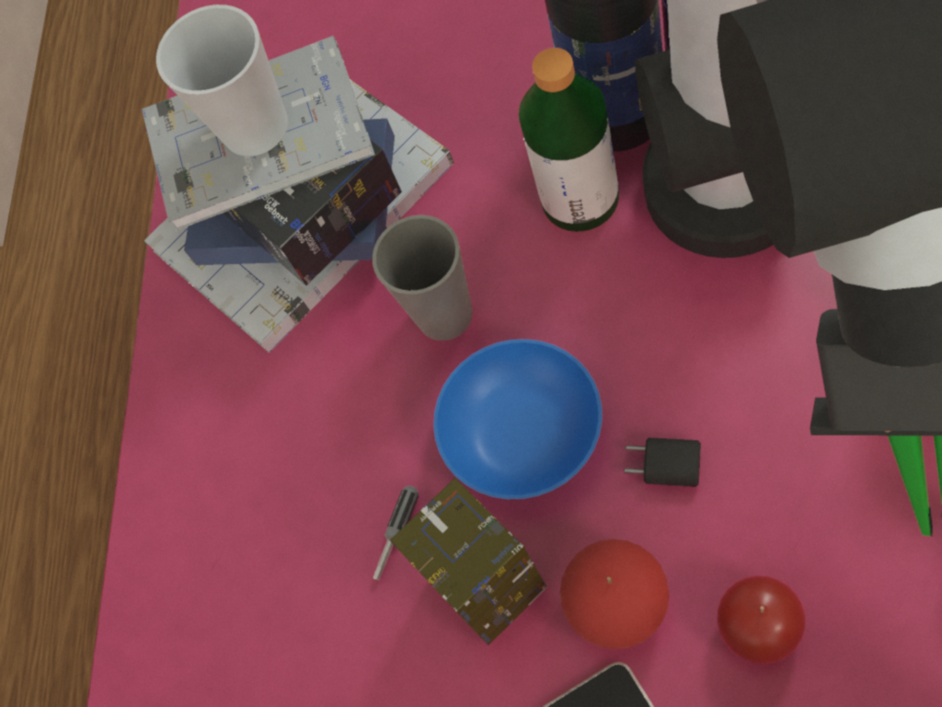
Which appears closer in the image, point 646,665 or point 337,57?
point 646,665

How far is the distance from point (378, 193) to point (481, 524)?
0.320m

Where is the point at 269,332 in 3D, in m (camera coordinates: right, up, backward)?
(-0.172, 0.018, -1.074)

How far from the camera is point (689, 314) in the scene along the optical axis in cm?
103.1

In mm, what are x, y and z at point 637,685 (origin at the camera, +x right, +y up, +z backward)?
(122, -242, -914)

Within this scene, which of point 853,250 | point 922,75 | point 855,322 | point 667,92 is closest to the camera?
point 922,75

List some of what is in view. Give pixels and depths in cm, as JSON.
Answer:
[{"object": "bowl", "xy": [518, 419], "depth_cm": 101.8}, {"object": "cup", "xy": [420, 266], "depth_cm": 104.1}]

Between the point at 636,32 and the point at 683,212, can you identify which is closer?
the point at 636,32

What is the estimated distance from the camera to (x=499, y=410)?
40.34 inches

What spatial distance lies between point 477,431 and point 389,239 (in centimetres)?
17.1

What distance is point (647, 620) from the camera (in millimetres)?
884

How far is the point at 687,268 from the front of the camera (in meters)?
1.048

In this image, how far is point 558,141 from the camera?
95.7 cm

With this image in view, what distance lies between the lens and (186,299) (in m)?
1.128

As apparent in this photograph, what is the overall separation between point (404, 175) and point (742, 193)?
0.981 feet

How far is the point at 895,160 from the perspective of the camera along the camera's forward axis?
18.87 inches

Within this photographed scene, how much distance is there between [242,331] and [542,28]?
1.304ft

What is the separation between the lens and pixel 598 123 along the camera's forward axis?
3.150ft
